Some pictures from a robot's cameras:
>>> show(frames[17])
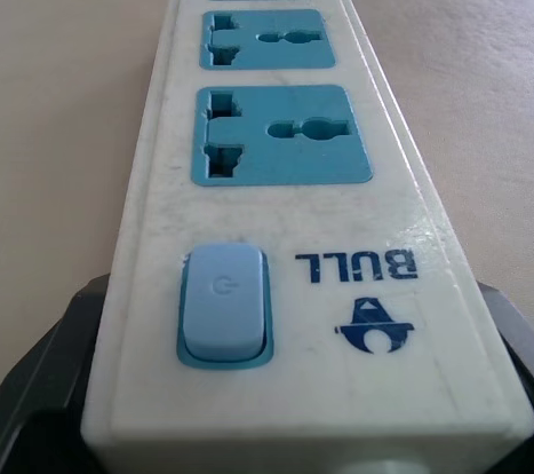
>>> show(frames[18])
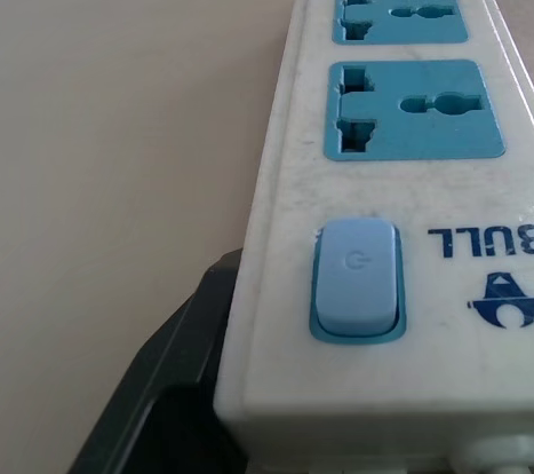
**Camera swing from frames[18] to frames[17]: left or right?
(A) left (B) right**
(B)

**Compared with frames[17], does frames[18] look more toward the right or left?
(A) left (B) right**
(A)

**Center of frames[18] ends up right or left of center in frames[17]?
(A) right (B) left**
(B)

